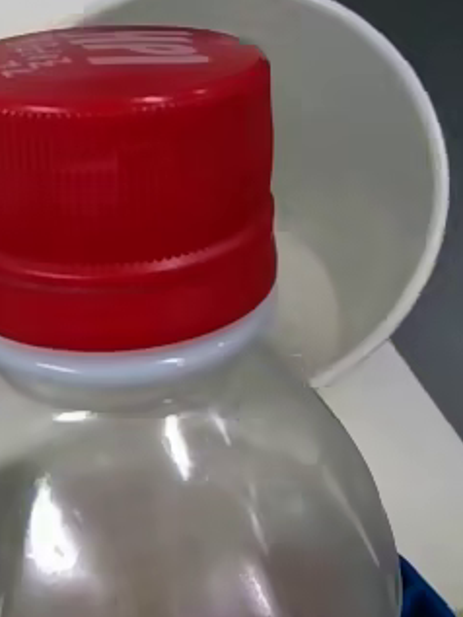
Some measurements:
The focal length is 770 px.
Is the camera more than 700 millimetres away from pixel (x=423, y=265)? no
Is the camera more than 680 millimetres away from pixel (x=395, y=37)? yes
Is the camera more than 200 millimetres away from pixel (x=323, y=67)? yes
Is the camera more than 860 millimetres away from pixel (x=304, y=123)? no
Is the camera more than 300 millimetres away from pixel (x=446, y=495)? yes
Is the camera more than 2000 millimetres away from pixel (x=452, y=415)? no
